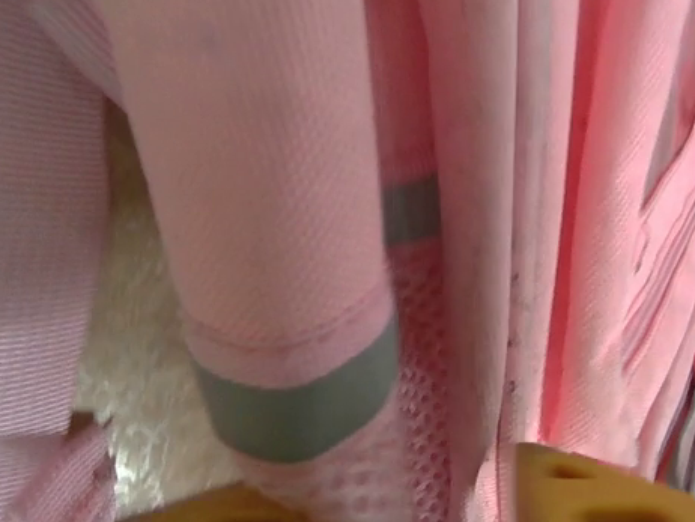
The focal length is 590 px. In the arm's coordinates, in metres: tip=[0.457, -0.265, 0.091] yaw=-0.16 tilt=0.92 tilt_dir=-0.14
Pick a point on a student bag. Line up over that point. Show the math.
Student bag: pixel (279, 127)
Where the gripper would land: (186, 330)
Gap right in the picture: about -0.022 m (measured in the arm's xy plane; from this camera angle, the point appears right of the landing spot)
Gap up in the picture: about 0.059 m
Picture right, in the arm's axes = (cos(yaw), sin(yaw)) = (cos(-0.16), sin(-0.16)) = (0.987, -0.159)
Picture up, in the arm's axes = (-sin(yaw), cos(yaw)) = (0.159, 0.987)
Move = gap right * picture right + gap up * picture up = -0.022 * (0.987, -0.159) + 0.059 * (0.159, 0.987) = (-0.012, 0.062) m
Target = tip + move = (0.457, -0.265) + (-0.012, 0.062) = (0.445, -0.203) m
Length of the move = sqrt((-0.012)^2 + 0.062^2) = 0.063 m
Already lined up (within 0.02 m)? 0.063 >= 0.02, so no
